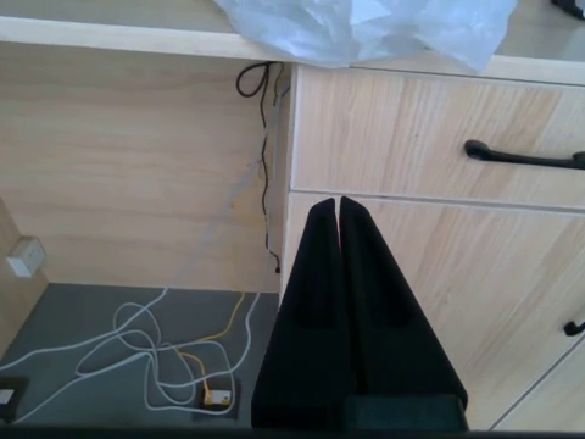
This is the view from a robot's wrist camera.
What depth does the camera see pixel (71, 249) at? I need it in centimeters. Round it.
It's 115 cm away.
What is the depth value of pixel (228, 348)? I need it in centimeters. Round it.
112 cm from the camera.
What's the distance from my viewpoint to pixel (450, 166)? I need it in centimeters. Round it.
It's about 39 cm away.
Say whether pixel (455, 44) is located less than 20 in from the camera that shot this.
yes
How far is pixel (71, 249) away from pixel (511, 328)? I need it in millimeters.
1089 mm
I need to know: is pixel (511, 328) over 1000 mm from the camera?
no
